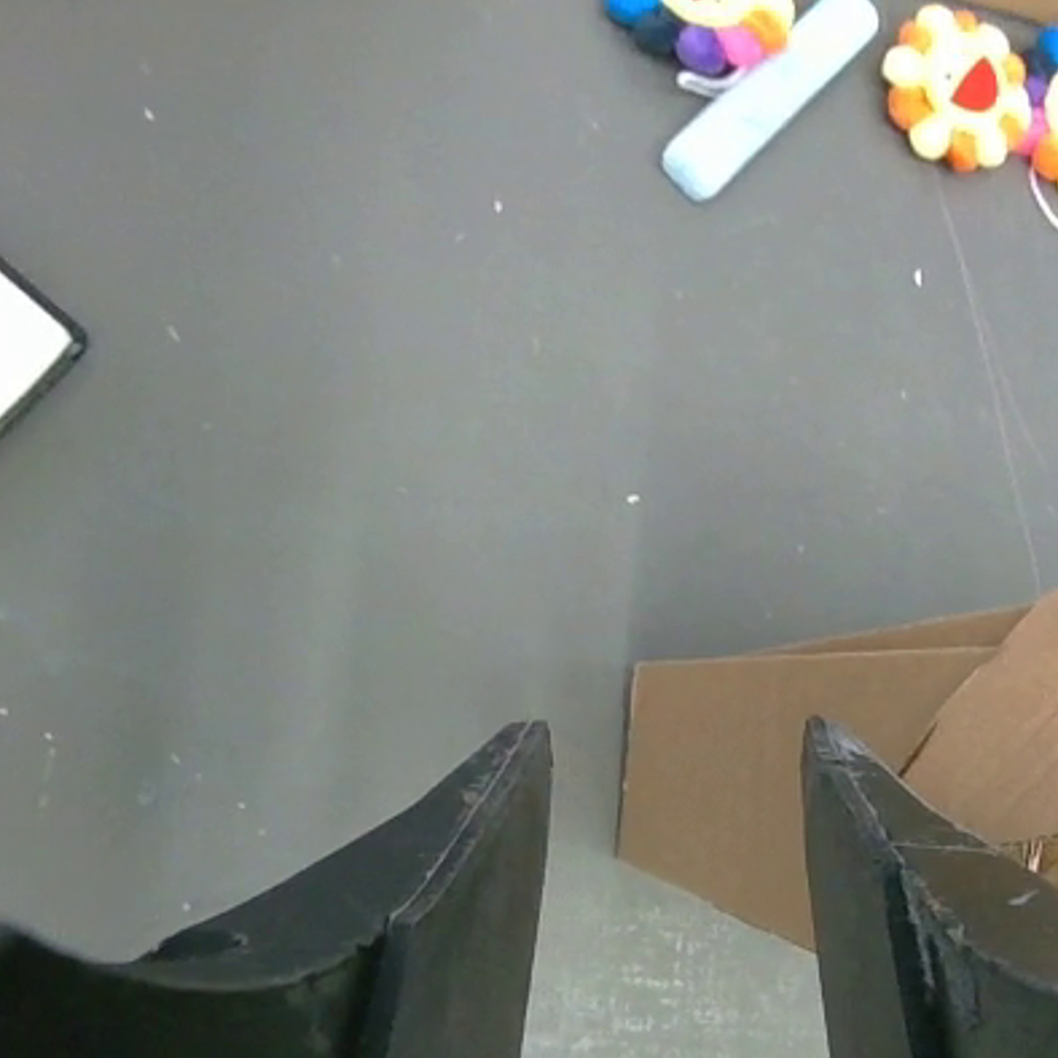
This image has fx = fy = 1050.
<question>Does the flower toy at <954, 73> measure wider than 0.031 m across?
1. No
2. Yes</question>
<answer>2. Yes</answer>
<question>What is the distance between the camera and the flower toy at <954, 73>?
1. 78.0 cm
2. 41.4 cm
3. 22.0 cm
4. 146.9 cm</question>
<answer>2. 41.4 cm</answer>
